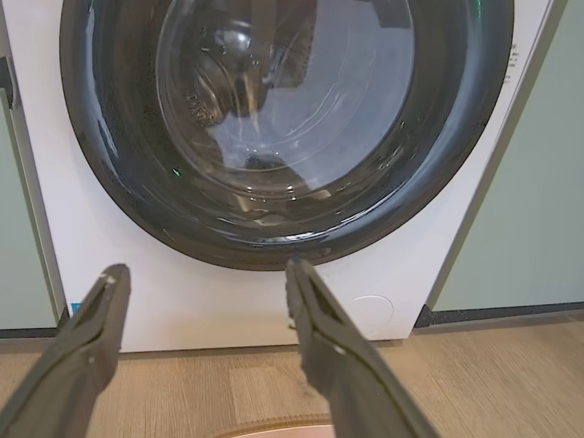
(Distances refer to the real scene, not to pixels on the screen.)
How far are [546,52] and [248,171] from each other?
415 millimetres

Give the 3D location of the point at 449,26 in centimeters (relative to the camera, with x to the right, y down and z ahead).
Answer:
(17.1, -21.2, 46.8)

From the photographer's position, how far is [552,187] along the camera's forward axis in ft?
2.296

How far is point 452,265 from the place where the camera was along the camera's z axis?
0.736 m

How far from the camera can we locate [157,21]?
0.391 meters

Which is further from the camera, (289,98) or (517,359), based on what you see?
(517,359)

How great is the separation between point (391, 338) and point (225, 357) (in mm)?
316

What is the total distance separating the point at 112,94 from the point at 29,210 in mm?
212

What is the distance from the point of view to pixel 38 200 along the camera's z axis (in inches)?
18.43

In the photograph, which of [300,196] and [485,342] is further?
[485,342]

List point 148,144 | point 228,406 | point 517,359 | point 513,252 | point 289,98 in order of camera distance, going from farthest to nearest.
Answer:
1. point 517,359
2. point 513,252
3. point 228,406
4. point 289,98
5. point 148,144

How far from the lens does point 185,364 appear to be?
679mm

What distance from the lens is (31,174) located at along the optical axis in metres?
0.447

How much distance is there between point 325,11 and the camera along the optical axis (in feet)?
1.491

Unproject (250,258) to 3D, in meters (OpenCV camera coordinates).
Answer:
(-0.058, 0.055, 0.547)

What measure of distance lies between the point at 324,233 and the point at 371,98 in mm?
184

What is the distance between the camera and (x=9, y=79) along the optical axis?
0.384 m

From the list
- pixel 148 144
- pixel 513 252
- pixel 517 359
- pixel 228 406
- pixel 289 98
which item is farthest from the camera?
pixel 517 359

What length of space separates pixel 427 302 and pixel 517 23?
47.5 centimetres

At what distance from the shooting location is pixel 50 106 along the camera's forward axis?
402 millimetres

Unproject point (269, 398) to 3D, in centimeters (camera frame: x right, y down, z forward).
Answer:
(-3.7, 30.2, 65.9)

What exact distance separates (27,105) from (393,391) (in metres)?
0.477

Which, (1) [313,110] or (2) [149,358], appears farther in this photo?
(2) [149,358]
